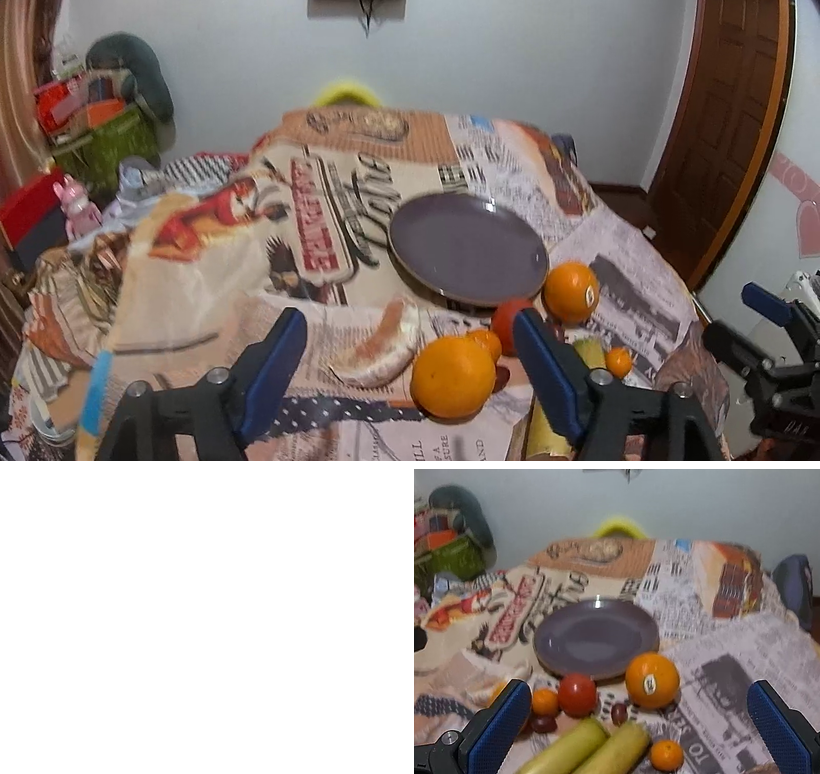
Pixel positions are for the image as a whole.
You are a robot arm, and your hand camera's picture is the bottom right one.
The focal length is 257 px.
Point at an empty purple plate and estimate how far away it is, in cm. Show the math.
Pixel: (596, 637)
Endpoints: (537, 658), (656, 622)
Size in the image = sqrt((656 - 537)**2 + (658 - 622)**2) = 124 px
Actual size ~ 18.9 cm
Distance = focal length * actual size / size in the image = 257 * 18.9 / 124 = 39.2 cm
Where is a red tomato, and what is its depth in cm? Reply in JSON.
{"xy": [576, 693], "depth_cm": 26.9}
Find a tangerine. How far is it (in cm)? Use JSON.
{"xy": [667, 755], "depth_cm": 22.0}
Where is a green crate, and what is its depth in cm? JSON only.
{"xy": [443, 553], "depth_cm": 116.9}
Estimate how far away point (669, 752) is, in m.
0.222
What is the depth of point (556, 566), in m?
0.636
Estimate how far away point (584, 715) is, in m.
0.281
